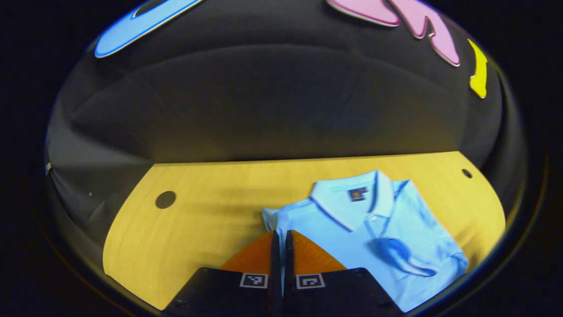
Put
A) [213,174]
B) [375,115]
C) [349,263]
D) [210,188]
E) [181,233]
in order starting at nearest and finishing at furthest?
[349,263] → [181,233] → [375,115] → [210,188] → [213,174]

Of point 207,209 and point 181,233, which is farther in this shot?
point 207,209

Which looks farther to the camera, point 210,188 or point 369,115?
point 210,188

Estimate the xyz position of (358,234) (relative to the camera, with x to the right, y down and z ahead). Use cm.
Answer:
(11.5, 13.1, 19.9)

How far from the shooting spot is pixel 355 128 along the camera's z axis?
26.1 centimetres

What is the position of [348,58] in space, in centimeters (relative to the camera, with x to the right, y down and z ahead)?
(8.4, -14.7, 15.7)

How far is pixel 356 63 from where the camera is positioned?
0.530 ft

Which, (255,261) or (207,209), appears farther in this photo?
(207,209)

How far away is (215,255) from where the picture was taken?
16.5 cm

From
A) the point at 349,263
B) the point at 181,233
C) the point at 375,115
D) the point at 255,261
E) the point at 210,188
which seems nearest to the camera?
the point at 255,261

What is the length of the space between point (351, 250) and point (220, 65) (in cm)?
33.1

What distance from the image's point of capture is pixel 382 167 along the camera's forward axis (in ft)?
1.013

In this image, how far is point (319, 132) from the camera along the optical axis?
27.2 cm

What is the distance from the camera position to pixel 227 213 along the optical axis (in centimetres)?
23.1

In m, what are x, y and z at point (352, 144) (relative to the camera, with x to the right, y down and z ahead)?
(0.140, -0.033, 0.299)

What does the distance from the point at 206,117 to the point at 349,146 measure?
0.268 m

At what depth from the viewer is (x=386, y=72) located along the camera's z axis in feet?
0.545

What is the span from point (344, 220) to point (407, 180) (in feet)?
0.592

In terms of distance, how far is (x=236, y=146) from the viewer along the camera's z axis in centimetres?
29.8

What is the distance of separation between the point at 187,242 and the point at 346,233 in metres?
0.238

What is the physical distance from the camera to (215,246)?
0.584ft

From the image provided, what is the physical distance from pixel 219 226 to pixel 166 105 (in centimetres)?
22.9

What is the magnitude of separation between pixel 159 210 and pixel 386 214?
15.82 inches
